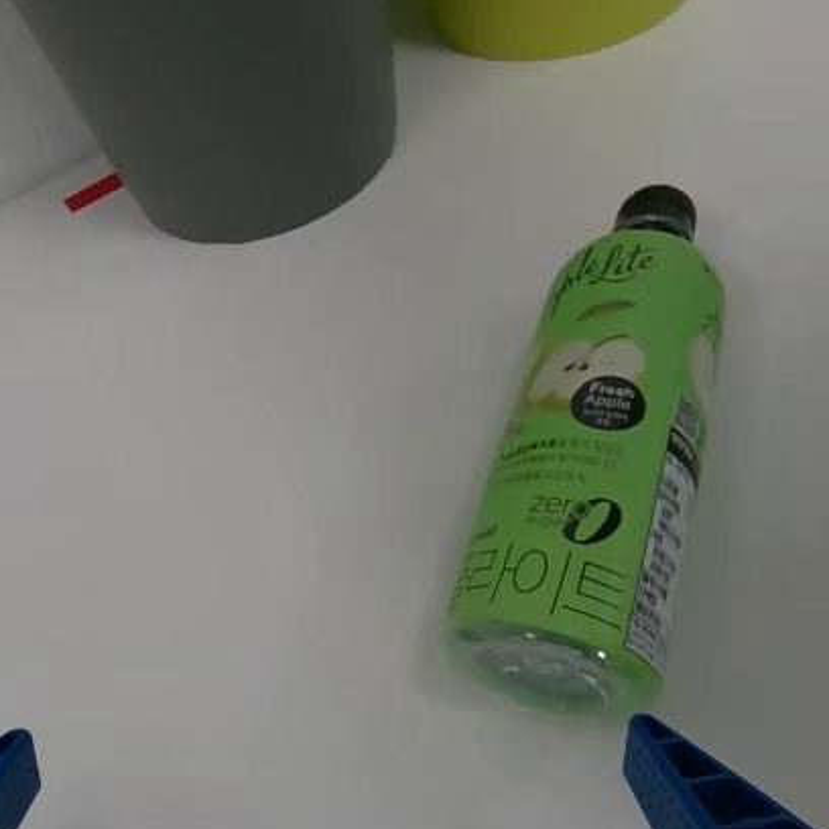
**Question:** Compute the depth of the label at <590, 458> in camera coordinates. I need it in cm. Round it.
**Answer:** 23 centimeters

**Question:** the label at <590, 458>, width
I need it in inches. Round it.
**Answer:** 2 inches

